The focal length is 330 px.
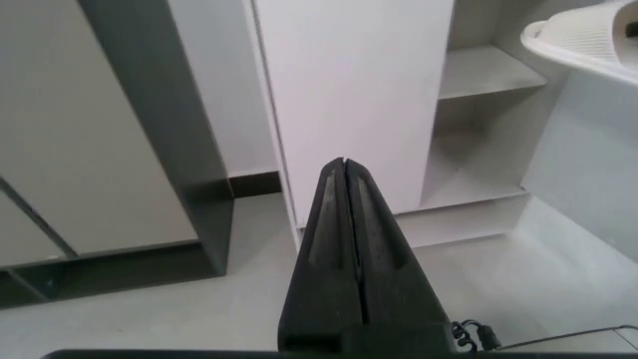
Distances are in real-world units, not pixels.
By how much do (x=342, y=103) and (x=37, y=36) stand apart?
12.32 inches

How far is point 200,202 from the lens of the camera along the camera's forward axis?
51.4cm

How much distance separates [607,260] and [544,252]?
9.5cm

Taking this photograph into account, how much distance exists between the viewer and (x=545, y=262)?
549mm

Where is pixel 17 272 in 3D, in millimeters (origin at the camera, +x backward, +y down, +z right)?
(-507, 137, -471)

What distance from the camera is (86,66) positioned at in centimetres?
33.2

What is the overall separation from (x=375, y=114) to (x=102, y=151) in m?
0.336

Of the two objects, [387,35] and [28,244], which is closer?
[387,35]

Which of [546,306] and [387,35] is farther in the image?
[546,306]

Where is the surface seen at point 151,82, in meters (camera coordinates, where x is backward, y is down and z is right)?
(-0.411, -0.131, -0.212)

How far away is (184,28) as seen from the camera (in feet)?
1.664

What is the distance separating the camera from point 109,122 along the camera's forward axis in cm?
37.0

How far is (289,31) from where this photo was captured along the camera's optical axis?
1.069 ft

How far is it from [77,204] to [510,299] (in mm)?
655

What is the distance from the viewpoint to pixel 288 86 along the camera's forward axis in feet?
1.190

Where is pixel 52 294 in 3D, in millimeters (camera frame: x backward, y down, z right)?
(-556, 188, -457)

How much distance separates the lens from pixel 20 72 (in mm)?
331

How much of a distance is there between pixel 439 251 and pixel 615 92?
335 mm

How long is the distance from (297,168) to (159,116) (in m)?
0.192

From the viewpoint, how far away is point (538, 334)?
0.468 m

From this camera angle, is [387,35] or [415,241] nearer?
[387,35]
